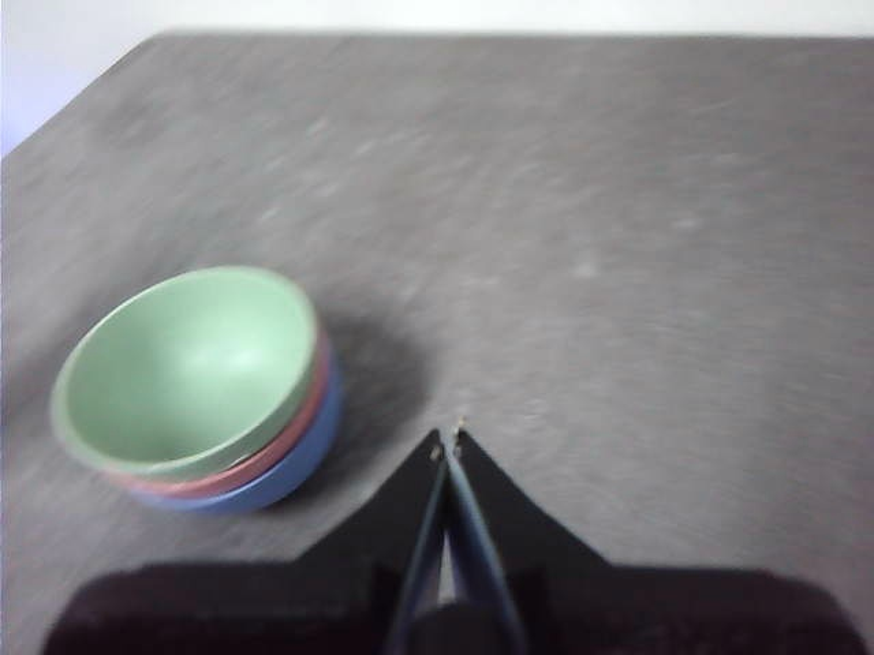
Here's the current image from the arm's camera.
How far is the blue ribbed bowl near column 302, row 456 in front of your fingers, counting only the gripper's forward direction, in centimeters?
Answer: 20.7 centimeters ahead.
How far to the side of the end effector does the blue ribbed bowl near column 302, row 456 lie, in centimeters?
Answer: It's 8.8 centimeters left.
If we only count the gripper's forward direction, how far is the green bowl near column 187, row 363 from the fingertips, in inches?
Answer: 11.1 inches ahead.
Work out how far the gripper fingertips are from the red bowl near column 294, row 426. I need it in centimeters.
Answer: Distance is 24.2 centimeters.
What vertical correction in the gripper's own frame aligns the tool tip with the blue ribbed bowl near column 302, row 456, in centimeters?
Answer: You'd move 13.9 centimeters down.
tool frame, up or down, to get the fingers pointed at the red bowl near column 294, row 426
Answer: You'd move down.
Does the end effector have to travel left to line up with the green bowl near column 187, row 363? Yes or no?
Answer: Yes
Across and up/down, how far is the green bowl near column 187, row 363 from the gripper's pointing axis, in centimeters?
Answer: It's 18.3 centimeters left and 11.0 centimeters down.
